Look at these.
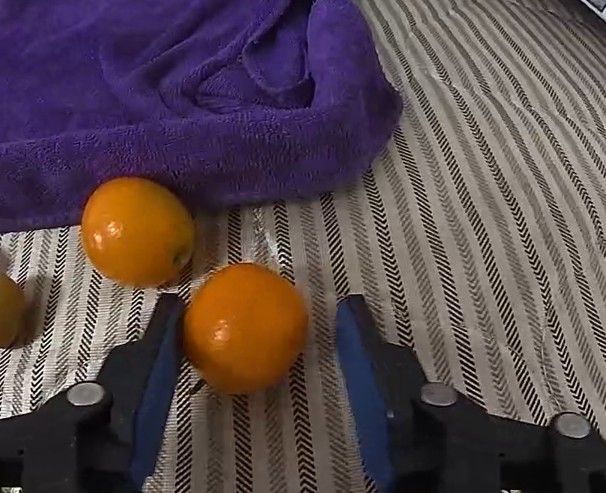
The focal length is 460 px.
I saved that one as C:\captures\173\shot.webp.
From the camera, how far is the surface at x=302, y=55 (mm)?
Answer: Relative to the camera, the surface at x=302, y=55 sits at a depth of 175 mm.
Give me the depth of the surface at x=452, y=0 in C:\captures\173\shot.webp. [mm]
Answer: The range from the camera to the surface at x=452, y=0 in C:\captures\173\shot.webp is 224 mm.
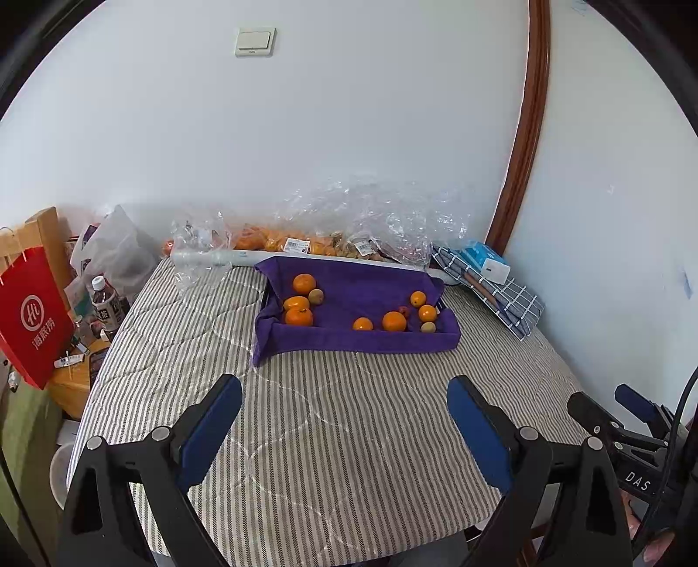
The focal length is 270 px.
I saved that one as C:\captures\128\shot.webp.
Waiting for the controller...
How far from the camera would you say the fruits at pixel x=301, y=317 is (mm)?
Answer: From the viewpoint of this photo, the fruits at pixel x=301, y=317 are 392 mm away.
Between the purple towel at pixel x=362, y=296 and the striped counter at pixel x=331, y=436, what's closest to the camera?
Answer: Of the purple towel at pixel x=362, y=296 and the striped counter at pixel x=331, y=436, nearest the camera position is the striped counter.
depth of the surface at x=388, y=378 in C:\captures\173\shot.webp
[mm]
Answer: The estimated depth of the surface at x=388, y=378 in C:\captures\173\shot.webp from the camera is 88 mm.
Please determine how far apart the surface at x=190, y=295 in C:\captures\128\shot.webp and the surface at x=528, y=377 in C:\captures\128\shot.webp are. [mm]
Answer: The surface at x=190, y=295 in C:\captures\128\shot.webp and the surface at x=528, y=377 in C:\captures\128\shot.webp are 650 mm apart.
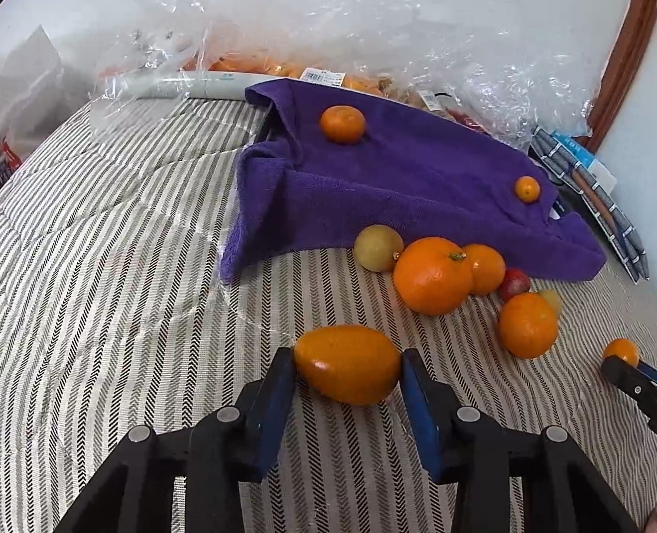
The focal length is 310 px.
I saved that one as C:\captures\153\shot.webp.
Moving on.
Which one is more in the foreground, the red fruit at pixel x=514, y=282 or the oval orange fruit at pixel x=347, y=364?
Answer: Between the red fruit at pixel x=514, y=282 and the oval orange fruit at pixel x=347, y=364, the one closer to the camera is the oval orange fruit.
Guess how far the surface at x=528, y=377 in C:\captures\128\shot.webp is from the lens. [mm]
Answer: The camera depth at the surface at x=528, y=377 in C:\captures\128\shot.webp is 404 mm.
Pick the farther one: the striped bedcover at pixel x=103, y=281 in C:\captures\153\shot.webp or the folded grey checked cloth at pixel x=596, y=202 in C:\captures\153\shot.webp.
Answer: Of the striped bedcover at pixel x=103, y=281 in C:\captures\153\shot.webp and the folded grey checked cloth at pixel x=596, y=202 in C:\captures\153\shot.webp, the one farther from the camera is the folded grey checked cloth.
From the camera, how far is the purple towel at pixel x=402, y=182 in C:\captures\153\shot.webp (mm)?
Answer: The distance between the lens and the purple towel at pixel x=402, y=182 in C:\captures\153\shot.webp is 238 mm.
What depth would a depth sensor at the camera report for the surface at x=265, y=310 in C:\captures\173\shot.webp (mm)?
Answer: From where the picture was taken, the surface at x=265, y=310 in C:\captures\173\shot.webp is about 107 mm away.
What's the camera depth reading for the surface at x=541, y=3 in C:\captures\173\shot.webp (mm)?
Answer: The camera sees the surface at x=541, y=3 in C:\captures\173\shot.webp at a depth of 224 mm.
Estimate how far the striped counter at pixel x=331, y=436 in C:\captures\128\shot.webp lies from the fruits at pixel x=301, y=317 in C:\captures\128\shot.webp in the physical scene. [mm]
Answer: A string stretched from the fruits at pixel x=301, y=317 in C:\captures\128\shot.webp to the striped counter at pixel x=331, y=436 in C:\captures\128\shot.webp would measure 179 mm.
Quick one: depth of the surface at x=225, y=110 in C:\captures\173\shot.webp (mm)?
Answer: The distance between the lens and the surface at x=225, y=110 in C:\captures\173\shot.webp is 165 mm.
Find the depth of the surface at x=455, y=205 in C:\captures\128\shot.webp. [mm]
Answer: The surface at x=455, y=205 in C:\captures\128\shot.webp is at a depth of 527 mm.
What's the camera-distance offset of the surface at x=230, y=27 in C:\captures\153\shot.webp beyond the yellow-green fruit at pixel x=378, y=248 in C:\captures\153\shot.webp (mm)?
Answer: Compared with the yellow-green fruit at pixel x=378, y=248 in C:\captures\153\shot.webp, the surface at x=230, y=27 in C:\captures\153\shot.webp is farther from the lens by 132 mm.
